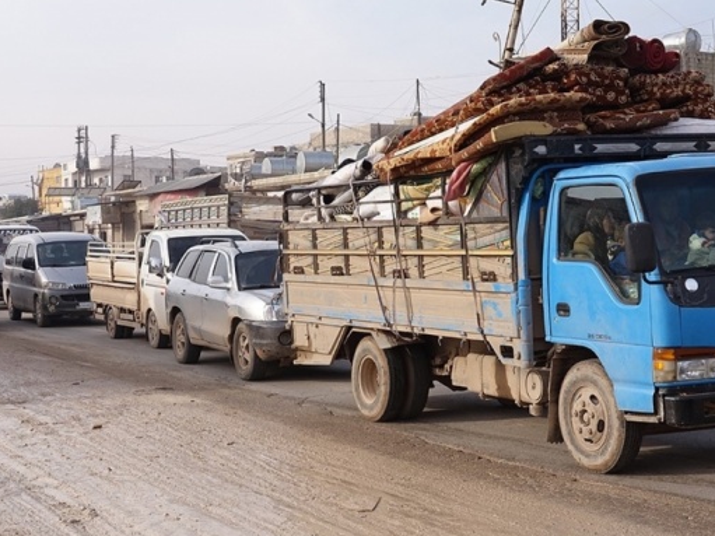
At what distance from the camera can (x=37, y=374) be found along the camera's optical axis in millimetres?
15234

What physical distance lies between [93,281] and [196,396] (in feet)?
32.3

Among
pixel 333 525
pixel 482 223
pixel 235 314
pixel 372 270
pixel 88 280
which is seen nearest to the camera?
pixel 333 525

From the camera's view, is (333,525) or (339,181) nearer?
(333,525)

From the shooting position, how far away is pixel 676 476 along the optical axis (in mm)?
7831

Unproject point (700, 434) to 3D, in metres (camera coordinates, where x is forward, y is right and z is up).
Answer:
(9.50, 2.96, -1.44)

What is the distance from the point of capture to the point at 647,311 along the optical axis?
24.0 ft

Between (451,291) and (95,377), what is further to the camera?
(95,377)

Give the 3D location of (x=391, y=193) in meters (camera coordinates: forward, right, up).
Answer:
(10.51, 0.32, 0.71)

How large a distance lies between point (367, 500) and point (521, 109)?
325 cm

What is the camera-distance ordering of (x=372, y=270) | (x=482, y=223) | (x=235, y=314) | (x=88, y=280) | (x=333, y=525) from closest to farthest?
(x=333, y=525) → (x=482, y=223) → (x=372, y=270) → (x=235, y=314) → (x=88, y=280)

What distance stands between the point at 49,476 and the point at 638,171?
4961mm

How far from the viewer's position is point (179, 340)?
16.5 m

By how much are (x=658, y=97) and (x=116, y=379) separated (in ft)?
27.0

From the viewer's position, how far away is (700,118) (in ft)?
30.9

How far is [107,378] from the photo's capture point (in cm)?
1461

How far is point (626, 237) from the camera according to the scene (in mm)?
7247

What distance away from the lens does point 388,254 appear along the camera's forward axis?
10343 mm

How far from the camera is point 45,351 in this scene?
60.5 ft

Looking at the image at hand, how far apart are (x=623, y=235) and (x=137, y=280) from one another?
13015 mm

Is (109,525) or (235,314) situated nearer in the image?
(109,525)

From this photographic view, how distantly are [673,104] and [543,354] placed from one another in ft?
8.39

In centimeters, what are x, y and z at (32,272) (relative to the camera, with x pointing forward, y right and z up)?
(2495, -736, -10)
